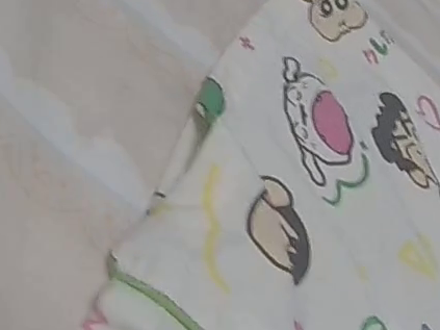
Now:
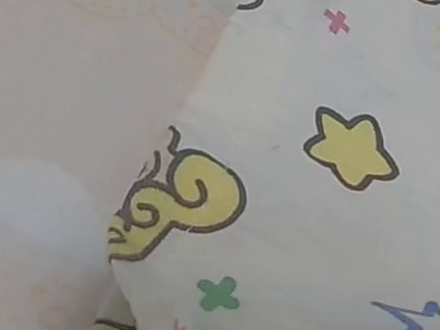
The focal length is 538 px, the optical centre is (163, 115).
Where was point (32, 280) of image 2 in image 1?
moved
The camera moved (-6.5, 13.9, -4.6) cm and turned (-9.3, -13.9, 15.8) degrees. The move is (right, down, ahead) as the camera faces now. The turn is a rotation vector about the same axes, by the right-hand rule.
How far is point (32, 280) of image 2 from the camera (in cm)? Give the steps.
In image 1: it moved, so can't triangulate
Estimated depth ≈ 9.9 cm
